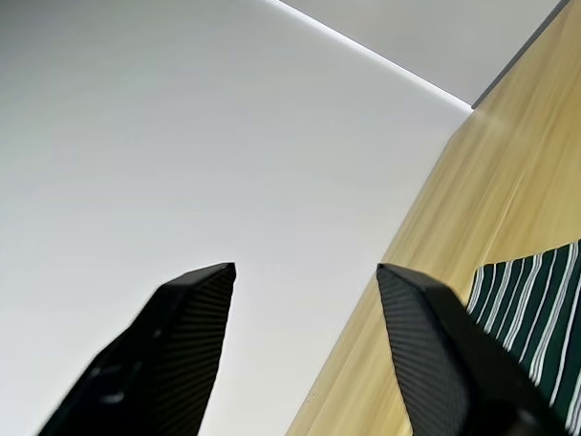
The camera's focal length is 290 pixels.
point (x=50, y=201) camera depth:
626 mm
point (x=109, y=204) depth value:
635 mm
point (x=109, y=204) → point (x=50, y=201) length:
118 mm
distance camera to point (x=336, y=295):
634 mm
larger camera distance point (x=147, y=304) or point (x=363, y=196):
point (x=363, y=196)
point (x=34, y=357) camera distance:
524 mm
